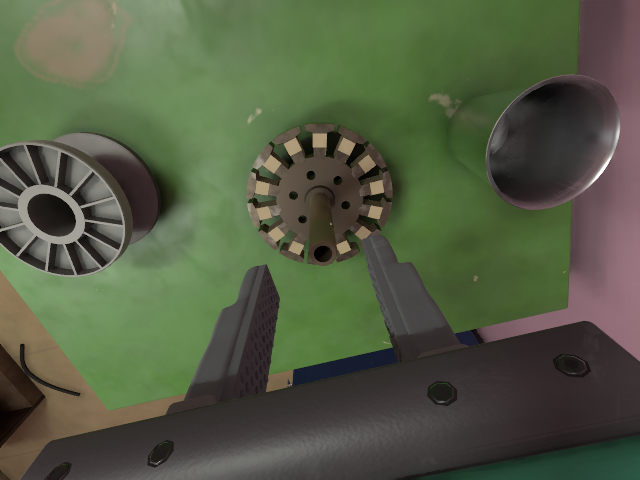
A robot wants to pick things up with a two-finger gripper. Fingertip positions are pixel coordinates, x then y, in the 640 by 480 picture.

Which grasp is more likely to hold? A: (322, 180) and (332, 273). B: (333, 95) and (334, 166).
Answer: A

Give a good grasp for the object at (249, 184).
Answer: [[273, 221], [368, 239]]

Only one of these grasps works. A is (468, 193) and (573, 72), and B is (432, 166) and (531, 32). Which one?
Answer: A

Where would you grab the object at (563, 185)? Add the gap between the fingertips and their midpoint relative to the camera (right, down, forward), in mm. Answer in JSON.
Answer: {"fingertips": [[492, 206], [554, 64]], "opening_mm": 90, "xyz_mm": [130, -64, 214]}

